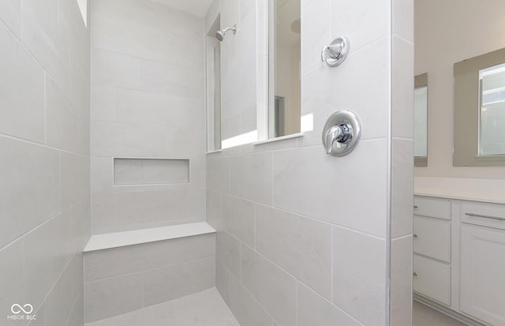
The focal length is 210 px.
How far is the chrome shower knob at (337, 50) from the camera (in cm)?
75.9
